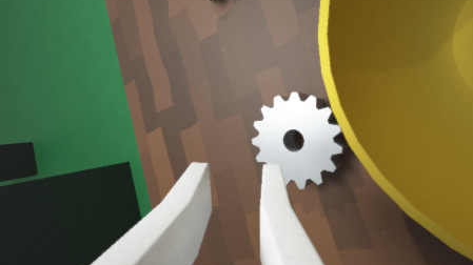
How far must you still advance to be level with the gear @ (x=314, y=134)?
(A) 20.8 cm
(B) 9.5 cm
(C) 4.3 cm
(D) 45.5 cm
C
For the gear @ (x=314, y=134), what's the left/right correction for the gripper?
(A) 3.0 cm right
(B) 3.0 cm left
A
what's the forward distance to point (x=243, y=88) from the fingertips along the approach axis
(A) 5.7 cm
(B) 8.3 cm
B
